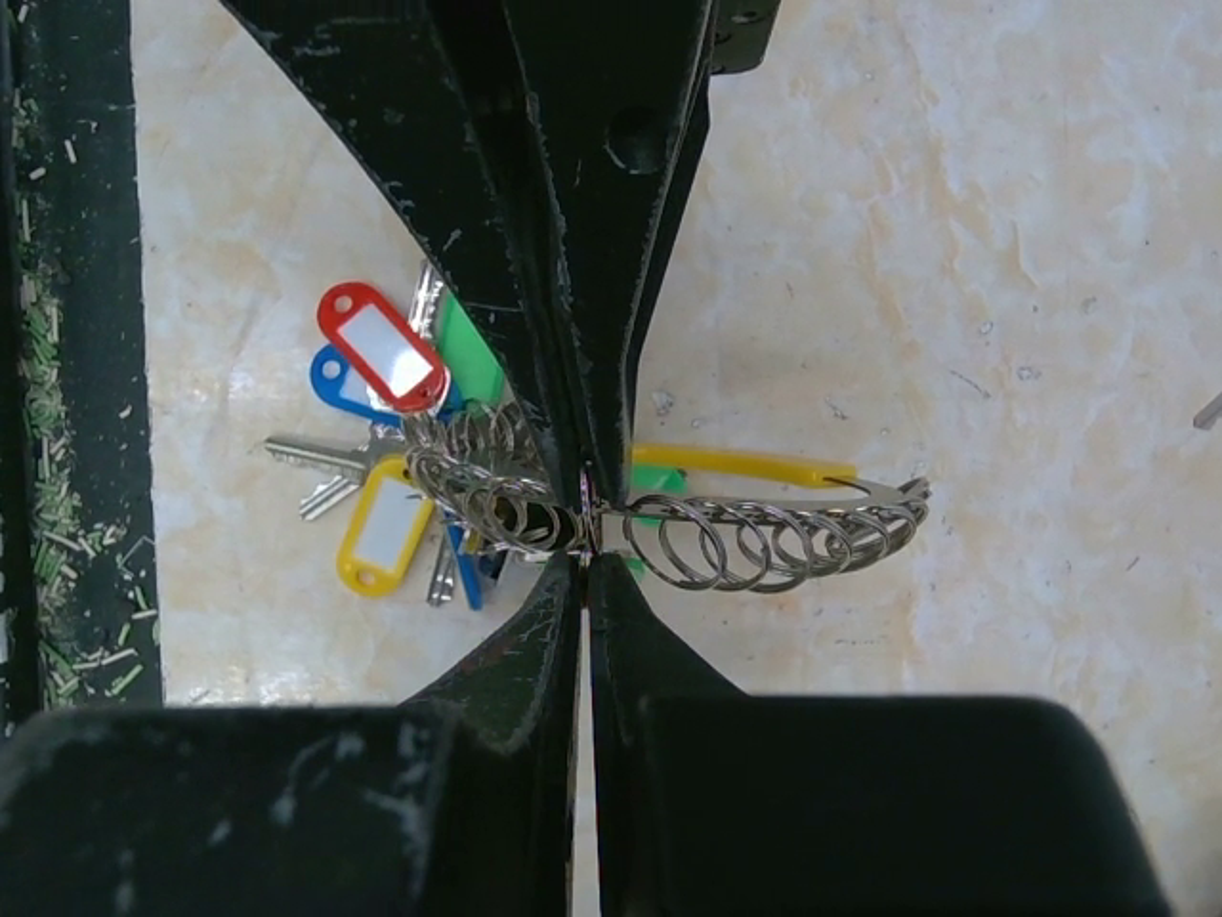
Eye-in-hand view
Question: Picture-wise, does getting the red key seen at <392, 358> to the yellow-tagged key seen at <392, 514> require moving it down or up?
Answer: Down.

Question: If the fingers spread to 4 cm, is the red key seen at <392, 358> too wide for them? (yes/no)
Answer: No.

